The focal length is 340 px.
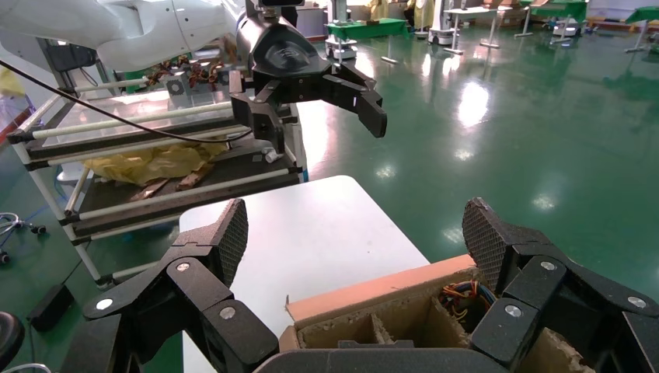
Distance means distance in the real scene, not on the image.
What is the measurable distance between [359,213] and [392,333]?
20.03 inches

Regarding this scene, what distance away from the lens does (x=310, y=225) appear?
90.9 cm

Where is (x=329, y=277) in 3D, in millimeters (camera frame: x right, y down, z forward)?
(-6, 194, 759)

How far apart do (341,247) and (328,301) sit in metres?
0.409

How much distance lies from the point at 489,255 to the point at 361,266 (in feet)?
2.208

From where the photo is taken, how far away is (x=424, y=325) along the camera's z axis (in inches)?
18.09

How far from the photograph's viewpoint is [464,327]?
0.423 m

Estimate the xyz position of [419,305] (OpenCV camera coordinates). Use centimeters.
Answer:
(11.5, 15.2, 44.6)

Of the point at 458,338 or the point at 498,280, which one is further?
the point at 458,338

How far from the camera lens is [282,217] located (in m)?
0.945

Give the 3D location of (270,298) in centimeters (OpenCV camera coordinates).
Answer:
(-12.8, 22.8, 71.2)

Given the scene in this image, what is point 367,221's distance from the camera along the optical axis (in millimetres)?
910

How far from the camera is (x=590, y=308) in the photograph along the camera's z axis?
90 mm

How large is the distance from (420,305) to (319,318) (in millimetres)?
138

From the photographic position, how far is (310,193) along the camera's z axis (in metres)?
1.030

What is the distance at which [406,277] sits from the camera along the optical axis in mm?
456

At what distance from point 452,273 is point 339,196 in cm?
58.4

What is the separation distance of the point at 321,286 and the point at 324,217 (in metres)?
0.235

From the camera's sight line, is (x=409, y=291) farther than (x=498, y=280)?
Yes

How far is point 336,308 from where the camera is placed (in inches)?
16.28
